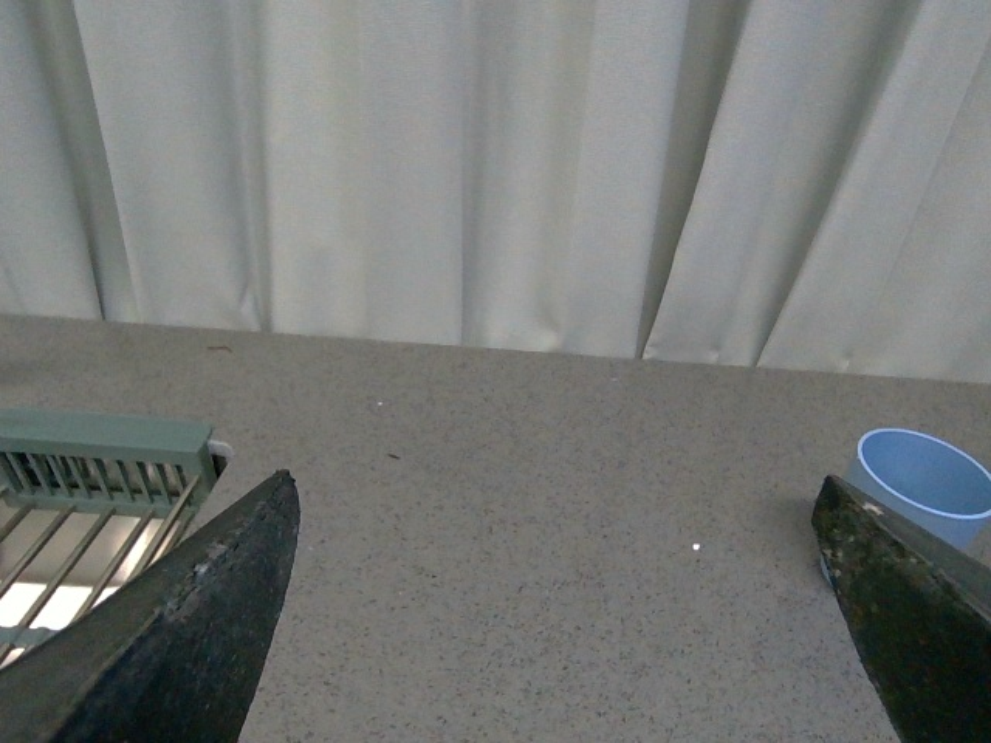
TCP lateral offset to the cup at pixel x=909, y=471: right by 10.9 inches
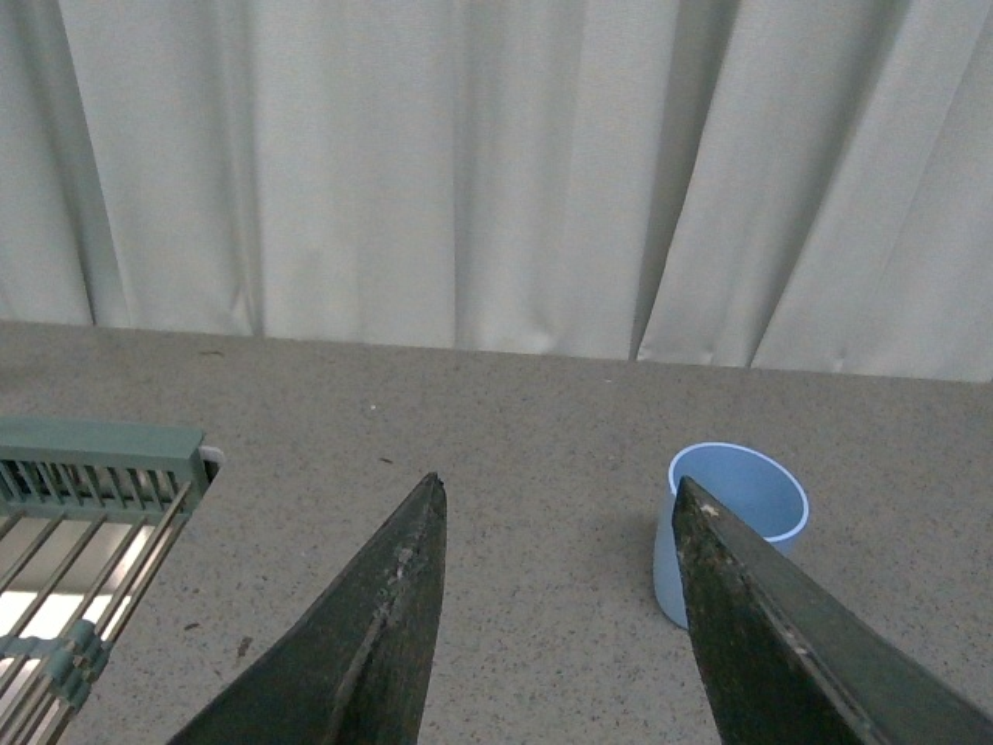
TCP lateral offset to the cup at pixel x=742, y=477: right by 5.7 inches
